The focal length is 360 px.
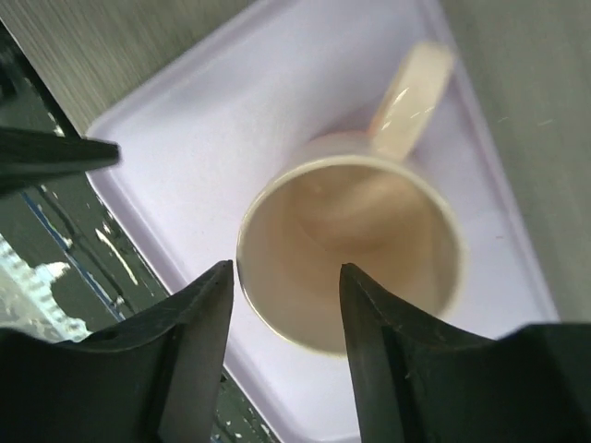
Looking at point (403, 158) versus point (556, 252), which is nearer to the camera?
point (403, 158)

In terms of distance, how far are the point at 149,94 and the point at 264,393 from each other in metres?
0.238

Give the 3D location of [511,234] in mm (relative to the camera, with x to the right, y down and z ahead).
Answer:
(129, 5, 210)

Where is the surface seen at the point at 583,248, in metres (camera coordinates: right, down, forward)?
(0.171, 0.013, 0.210)

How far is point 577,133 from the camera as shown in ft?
0.615

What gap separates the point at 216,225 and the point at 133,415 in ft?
0.609

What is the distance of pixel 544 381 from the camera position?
3.5 centimetres

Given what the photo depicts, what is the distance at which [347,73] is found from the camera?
0.193m

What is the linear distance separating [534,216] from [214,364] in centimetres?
19.6

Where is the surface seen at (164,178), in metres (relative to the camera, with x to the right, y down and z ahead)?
(-0.082, -0.031, 0.236)

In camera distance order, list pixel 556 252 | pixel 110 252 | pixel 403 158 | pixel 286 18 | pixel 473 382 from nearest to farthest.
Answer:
1. pixel 473 382
2. pixel 403 158
3. pixel 286 18
4. pixel 556 252
5. pixel 110 252

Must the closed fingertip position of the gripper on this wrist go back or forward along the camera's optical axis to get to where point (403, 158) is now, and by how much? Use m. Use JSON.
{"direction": "back", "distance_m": 0.019}

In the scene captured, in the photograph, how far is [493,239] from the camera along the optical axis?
0.702ft

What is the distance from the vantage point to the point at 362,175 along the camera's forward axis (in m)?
0.207

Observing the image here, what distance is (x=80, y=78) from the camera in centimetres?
22.2

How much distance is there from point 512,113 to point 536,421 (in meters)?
0.195

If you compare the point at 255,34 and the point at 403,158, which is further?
the point at 255,34

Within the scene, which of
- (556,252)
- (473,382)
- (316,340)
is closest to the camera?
(473,382)

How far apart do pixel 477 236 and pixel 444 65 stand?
128 mm

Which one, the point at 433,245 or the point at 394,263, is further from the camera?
the point at 394,263

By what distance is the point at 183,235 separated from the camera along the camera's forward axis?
25.1 cm

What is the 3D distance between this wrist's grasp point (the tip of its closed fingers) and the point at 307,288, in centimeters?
4.1

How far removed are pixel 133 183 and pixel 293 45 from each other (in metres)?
0.135

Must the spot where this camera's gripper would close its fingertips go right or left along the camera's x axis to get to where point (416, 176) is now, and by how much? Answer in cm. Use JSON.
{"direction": "right", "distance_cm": 4.4}

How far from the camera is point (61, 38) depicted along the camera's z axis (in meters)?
0.214

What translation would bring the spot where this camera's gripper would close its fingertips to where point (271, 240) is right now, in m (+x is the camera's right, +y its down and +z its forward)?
(-0.007, -0.011, 0.029)

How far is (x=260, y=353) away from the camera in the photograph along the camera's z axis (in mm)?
280
